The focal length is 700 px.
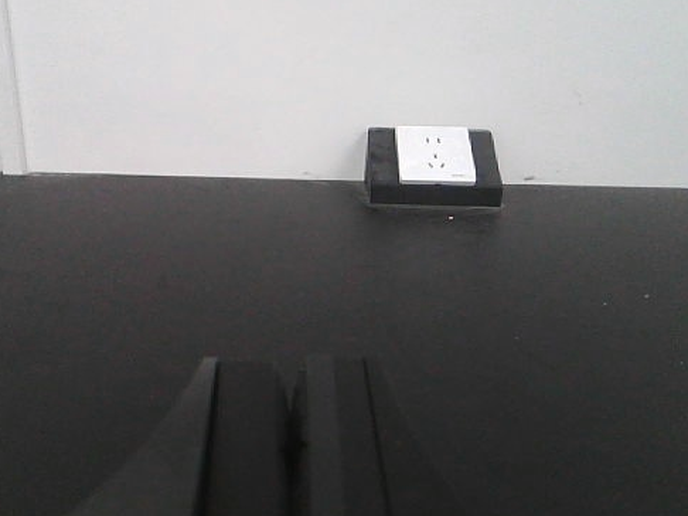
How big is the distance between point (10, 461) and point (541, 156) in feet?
2.26

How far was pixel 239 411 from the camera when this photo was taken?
0.10 m

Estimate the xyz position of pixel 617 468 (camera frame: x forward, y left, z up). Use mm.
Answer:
(401, -149, -114)

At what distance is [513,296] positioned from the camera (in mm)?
588

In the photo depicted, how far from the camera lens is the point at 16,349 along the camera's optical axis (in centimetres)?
46.9

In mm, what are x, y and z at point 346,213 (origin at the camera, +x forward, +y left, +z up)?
(752, -2, 48)

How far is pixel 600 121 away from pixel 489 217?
0.21 meters

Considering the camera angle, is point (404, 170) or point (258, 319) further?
point (404, 170)

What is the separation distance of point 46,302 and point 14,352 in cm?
7.4

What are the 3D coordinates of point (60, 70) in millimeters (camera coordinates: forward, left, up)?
(794, 333, 220)

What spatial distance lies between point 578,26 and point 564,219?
0.733ft

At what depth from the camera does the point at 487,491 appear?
377 millimetres

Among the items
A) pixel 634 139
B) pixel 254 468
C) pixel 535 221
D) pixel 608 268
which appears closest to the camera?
pixel 254 468

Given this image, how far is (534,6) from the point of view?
79.2 centimetres

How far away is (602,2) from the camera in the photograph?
79.4 centimetres

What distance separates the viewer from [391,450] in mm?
95

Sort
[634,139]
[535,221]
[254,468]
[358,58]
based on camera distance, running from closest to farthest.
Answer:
[254,468] → [535,221] → [358,58] → [634,139]

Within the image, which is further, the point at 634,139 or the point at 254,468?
the point at 634,139

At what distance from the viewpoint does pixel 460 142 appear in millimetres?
815

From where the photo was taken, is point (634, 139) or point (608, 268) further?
point (634, 139)

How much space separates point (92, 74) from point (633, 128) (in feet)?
2.11

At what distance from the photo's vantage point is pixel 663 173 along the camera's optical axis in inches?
34.76

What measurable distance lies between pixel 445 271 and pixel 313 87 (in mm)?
312
